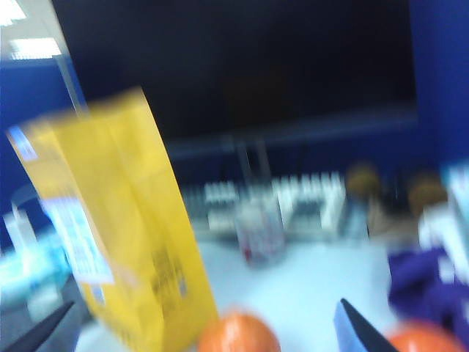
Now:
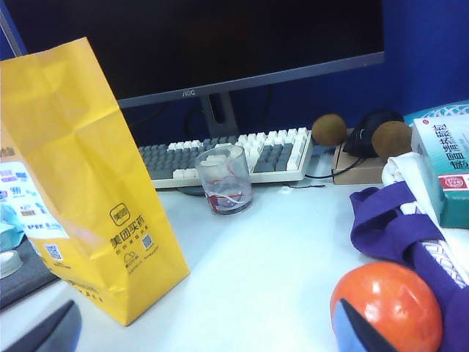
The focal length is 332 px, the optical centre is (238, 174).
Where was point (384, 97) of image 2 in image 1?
[419, 155]
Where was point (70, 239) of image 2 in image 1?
[115, 284]
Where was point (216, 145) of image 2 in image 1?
[251, 197]
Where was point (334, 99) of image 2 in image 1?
[368, 155]
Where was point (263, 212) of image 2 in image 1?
[297, 266]
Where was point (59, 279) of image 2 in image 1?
[97, 322]
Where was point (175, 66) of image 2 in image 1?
[217, 123]
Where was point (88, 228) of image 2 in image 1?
[133, 273]
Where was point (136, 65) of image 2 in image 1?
[182, 122]
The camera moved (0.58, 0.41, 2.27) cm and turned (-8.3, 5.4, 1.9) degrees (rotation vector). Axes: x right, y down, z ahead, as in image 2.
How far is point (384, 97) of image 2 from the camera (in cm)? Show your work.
In image 1: (419, 155)
Lens distortion: small
Without the rotation = (419, 155) rotated by (8.3, -5.4, -1.9) degrees = (382, 103)
Parallax in y = 103 - 97 = 6 px, too small to triangulate
Estimated depth ≈ 62.7 cm
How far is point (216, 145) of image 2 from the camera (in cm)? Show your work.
In image 1: (251, 197)
Lens distortion: small
Without the rotation = (251, 197) rotated by (8.3, -5.4, -1.9) degrees = (220, 149)
Parallax in x = 220 - 216 = 4 px, too small to triangulate
Estimated depth ≈ 66.8 cm
